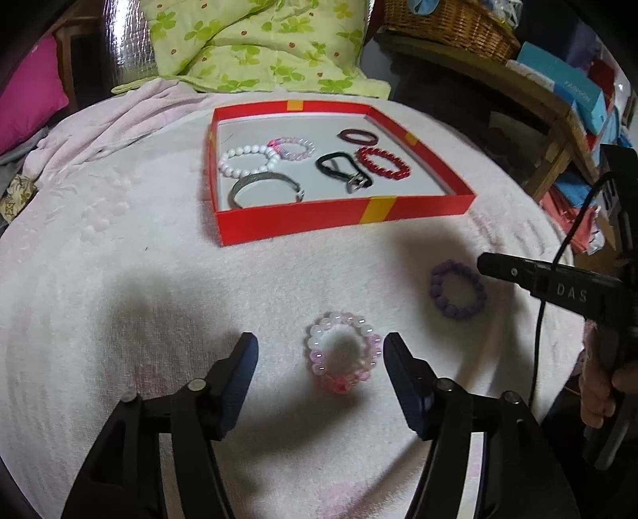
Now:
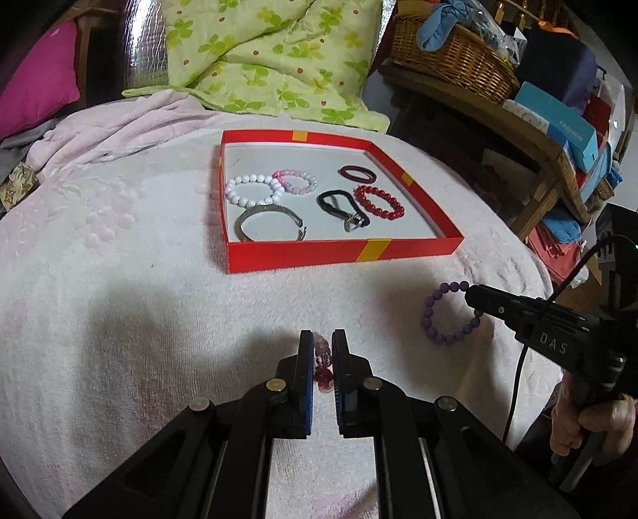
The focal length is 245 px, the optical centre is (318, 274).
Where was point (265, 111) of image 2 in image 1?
[260, 88]
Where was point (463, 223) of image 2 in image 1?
[475, 183]
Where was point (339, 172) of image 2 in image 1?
[338, 136]
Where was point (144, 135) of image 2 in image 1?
[137, 126]
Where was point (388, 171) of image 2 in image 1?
[391, 132]
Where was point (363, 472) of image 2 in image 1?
[375, 458]
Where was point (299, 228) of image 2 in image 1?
[296, 193]
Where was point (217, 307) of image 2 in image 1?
[211, 282]
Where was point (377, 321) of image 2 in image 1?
[386, 286]
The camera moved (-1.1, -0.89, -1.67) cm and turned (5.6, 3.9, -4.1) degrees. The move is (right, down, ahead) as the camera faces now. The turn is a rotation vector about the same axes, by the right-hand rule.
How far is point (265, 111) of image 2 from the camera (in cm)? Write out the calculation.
Match in image 1: (260, 88)
Lens distortion: too large to triangulate
Depth by eye ≈ 51.9 cm
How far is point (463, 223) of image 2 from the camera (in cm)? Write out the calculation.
Match in image 1: (475, 183)
Lens distortion: too large to triangulate
Depth by eye ≈ 36.5 cm
